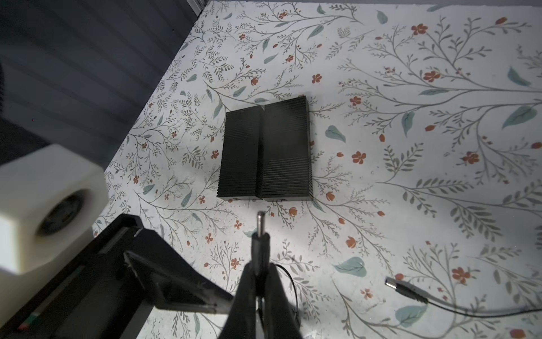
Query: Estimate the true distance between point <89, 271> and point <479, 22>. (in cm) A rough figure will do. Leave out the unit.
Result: 46
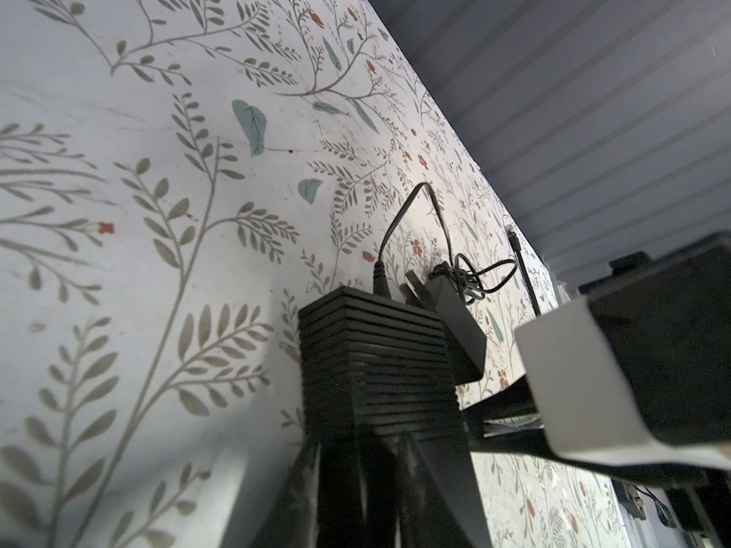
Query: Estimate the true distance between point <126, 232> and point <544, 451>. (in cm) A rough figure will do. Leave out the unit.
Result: 17
